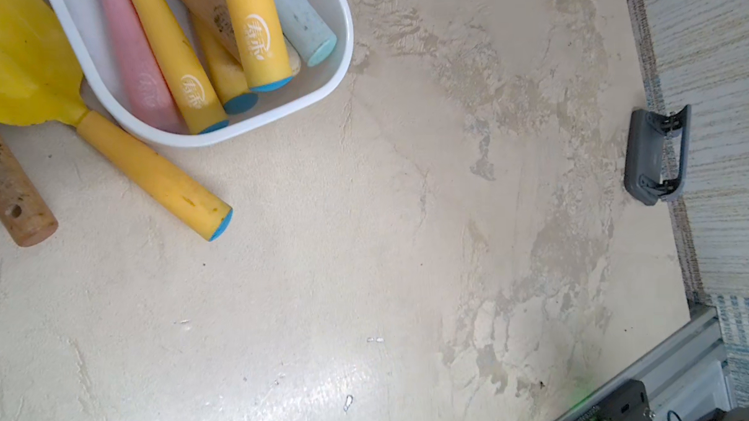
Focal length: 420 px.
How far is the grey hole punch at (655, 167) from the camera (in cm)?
49.8
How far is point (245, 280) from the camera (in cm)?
29.1
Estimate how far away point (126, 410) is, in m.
0.25
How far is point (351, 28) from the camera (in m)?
0.26
